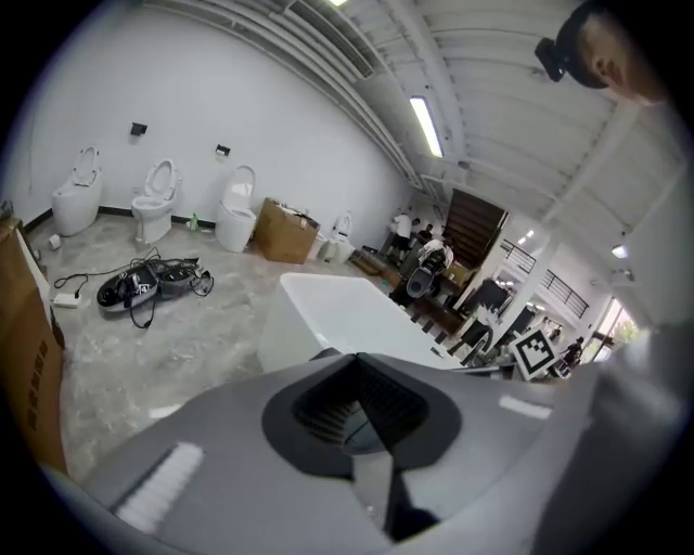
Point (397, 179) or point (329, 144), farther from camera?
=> Point (397, 179)
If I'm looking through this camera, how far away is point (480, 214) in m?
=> 2.96 meters
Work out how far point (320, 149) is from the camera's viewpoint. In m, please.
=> 2.11 meters
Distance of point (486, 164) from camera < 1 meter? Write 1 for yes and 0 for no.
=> 0
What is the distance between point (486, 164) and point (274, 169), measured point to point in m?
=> 3.08 meters
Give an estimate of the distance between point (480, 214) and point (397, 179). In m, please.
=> 2.12 meters
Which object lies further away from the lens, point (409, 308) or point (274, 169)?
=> Point (409, 308)
